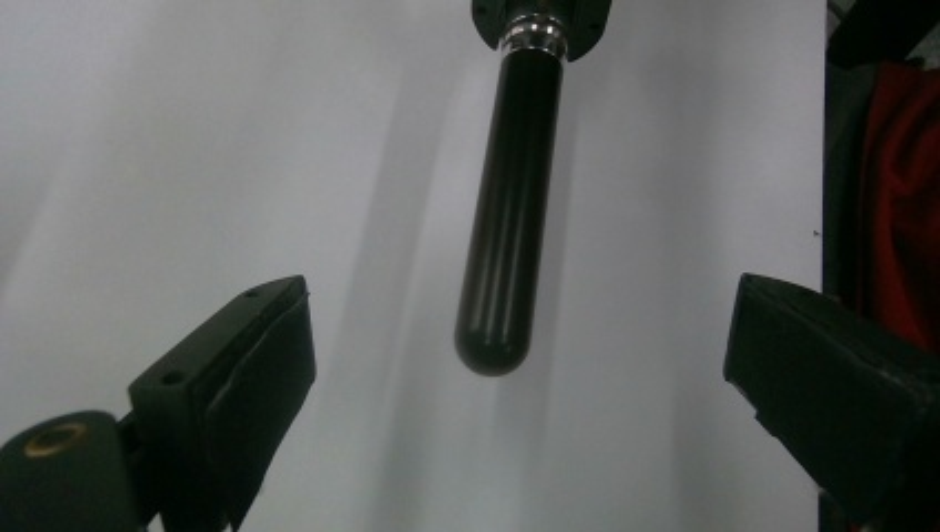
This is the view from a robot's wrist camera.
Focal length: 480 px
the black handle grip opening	1.5 cm.
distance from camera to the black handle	9.8 cm.
